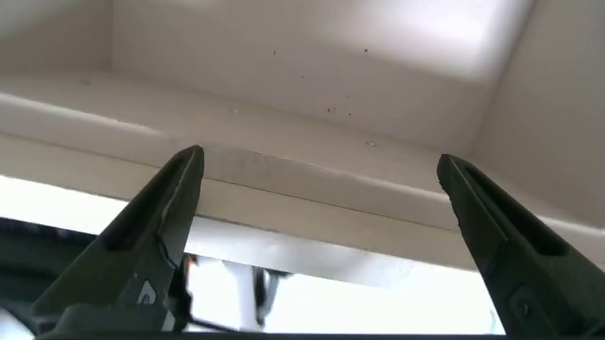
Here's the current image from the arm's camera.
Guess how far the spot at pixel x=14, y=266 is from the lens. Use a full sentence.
In camera coordinates, the spot at pixel x=14, y=266 has a depth of 47.0 cm.
